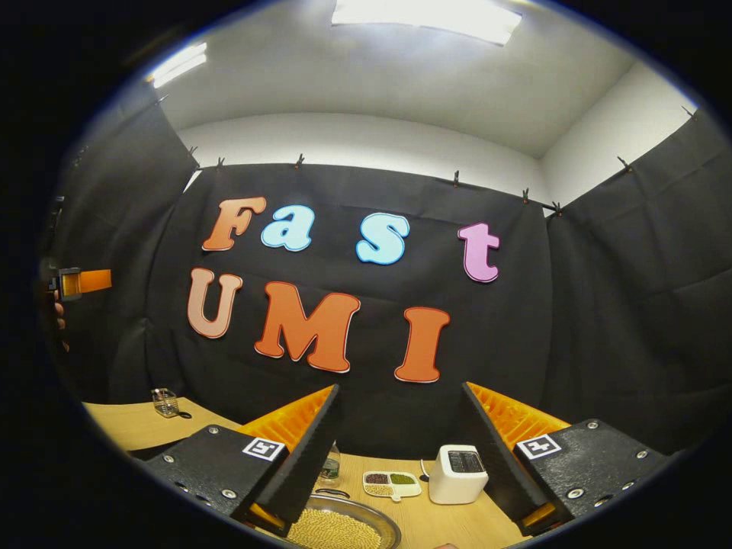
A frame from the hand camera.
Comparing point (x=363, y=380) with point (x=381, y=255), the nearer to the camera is point (x=363, y=380).
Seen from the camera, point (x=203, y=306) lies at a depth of 83 centimetres.
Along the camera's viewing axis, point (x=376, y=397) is 76 centimetres out.
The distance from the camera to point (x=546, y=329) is 76 centimetres.
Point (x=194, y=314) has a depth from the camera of 82 centimetres.
